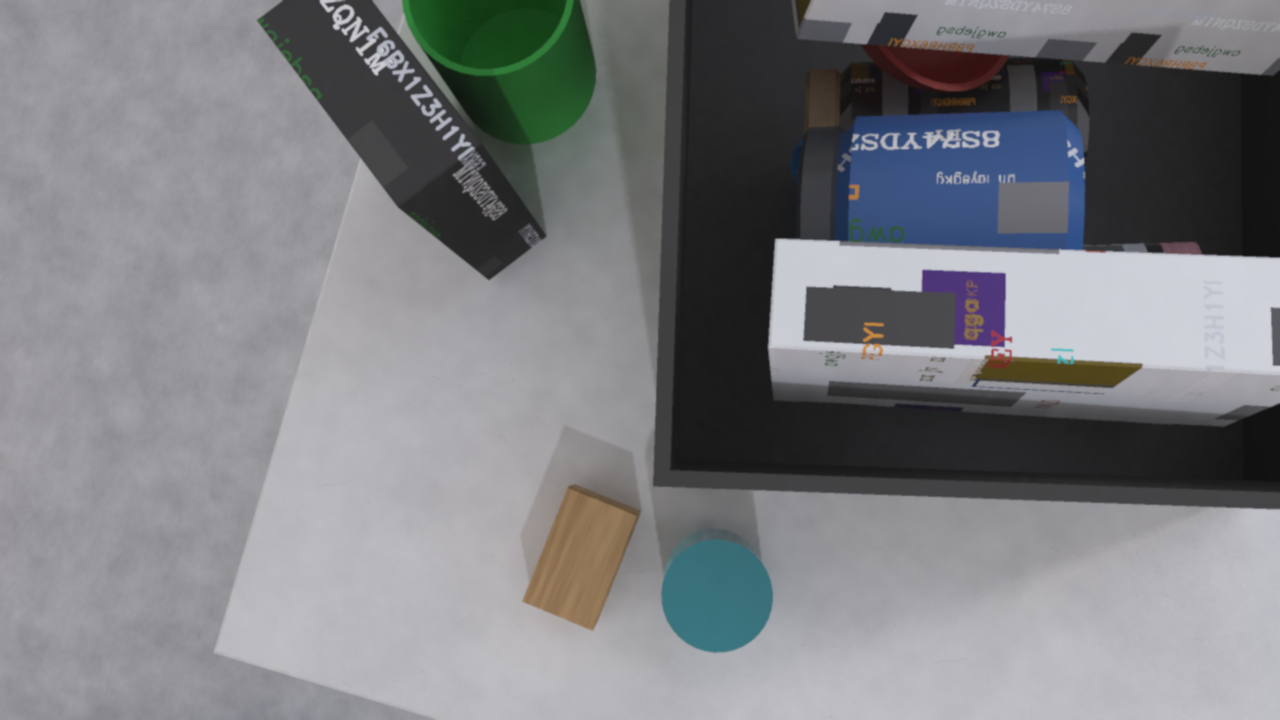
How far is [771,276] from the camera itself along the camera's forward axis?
0.575 m

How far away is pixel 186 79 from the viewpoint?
4.962 ft

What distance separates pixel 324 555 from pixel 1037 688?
377 mm

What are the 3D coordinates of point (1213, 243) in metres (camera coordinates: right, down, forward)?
(0.298, -0.061, 0.566)

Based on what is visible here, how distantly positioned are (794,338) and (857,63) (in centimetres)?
20.4

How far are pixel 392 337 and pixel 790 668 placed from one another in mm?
273

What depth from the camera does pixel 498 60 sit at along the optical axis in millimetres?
590

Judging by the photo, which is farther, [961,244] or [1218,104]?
[1218,104]

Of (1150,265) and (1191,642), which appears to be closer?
(1150,265)

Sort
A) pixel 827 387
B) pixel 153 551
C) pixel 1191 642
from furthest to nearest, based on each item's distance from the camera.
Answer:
pixel 153 551
pixel 1191 642
pixel 827 387

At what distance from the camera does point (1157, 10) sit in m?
0.400

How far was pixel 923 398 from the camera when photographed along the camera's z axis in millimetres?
388

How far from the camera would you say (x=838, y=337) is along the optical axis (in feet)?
1.082

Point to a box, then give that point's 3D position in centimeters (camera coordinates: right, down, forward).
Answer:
(404, 128), at (-8.8, -8.6, 40.4)

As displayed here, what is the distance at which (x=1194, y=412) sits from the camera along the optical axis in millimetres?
371

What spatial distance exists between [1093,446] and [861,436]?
0.119 meters

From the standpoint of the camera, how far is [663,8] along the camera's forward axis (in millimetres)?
592

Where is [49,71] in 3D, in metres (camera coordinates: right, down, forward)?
(-0.827, -0.404, 1.523)
